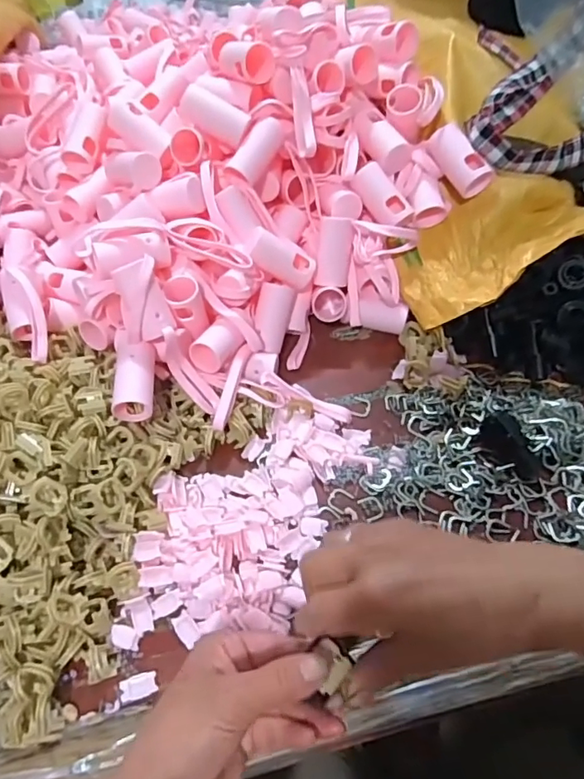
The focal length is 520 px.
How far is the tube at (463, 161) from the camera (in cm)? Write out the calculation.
Edge pixels: (434, 131), (482, 190)
Actual size ≈ 6.8 cm
Size in the image = √((482 − 434)² + (190 − 131)²) = 76 px
Depth = focal length × actual size ÷ size in the image = 520 × 6.8 ÷ 76 = 46.5 cm
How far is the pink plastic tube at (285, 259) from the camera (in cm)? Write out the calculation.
Edge pixels: (248, 241), (313, 276)
Actual size ≈ 6.6 cm
Size in the image = √((313 − 248)² + (276 − 241)²) = 74 px
Depth = focal length × actual size ÷ size in the image = 520 × 6.6 ÷ 74 = 46.4 cm
